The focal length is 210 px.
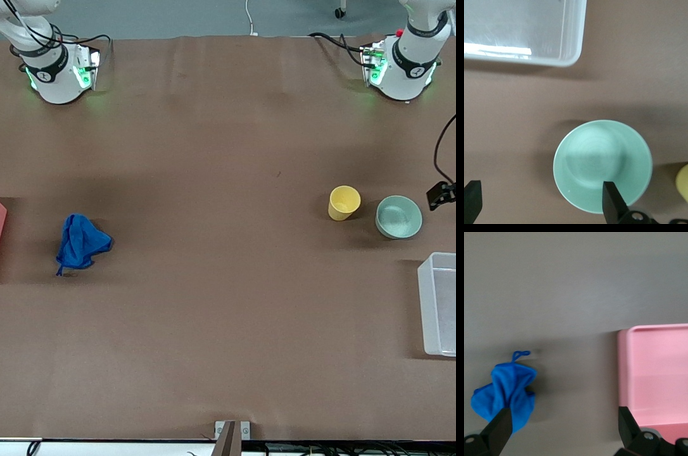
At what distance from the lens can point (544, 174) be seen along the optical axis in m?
0.299

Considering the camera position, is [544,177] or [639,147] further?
[544,177]

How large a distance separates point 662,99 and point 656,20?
0.338 feet

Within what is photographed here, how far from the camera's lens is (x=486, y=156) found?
287mm

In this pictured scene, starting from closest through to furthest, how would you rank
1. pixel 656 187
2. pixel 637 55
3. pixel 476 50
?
pixel 476 50 → pixel 637 55 → pixel 656 187

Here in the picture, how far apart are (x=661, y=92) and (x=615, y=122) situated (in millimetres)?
86

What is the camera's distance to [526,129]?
0.288 metres

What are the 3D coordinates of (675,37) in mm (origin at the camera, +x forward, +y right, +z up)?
(292, 129, 98)

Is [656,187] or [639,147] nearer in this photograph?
[639,147]

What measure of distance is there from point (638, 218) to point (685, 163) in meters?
0.248

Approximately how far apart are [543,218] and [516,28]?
271mm

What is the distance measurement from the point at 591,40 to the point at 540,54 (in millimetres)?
68

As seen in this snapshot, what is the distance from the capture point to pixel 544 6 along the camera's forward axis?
0.270 meters

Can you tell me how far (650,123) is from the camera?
1.000ft

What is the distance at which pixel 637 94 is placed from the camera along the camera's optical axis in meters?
0.298

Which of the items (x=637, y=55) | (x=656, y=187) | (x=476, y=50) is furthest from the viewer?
(x=656, y=187)

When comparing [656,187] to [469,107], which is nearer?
[469,107]

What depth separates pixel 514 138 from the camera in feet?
0.945

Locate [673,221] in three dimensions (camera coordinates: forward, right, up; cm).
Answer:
(10.5, 4.6, -5.2)

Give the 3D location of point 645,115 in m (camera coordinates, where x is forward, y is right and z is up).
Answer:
(0.303, 0.095, -0.005)

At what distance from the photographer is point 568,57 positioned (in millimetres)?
275

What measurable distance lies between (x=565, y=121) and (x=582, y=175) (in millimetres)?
81

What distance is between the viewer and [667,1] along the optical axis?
286 millimetres
